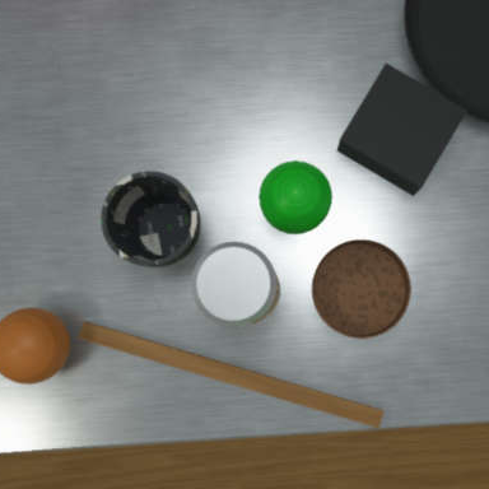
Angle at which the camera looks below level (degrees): 83 degrees
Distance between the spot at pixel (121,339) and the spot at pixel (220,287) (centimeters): 15.7 centimetres
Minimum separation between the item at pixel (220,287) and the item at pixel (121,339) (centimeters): 3.2 centimetres
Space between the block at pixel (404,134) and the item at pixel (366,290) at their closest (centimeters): 4.9 centimetres
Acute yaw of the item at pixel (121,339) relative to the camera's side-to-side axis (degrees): 17 degrees
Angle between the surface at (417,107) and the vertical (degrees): 90 degrees
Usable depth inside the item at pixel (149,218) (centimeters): 6.7 centimetres
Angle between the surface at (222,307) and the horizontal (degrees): 0 degrees
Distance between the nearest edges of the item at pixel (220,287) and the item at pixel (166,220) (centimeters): 2.1 centimetres
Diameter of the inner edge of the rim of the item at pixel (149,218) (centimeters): 6.0 centimetres
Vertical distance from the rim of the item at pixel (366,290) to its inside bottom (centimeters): 1.9 centimetres
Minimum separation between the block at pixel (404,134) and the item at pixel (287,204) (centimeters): 2.6 centimetres
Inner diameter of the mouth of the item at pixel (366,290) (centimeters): 7.4 centimetres
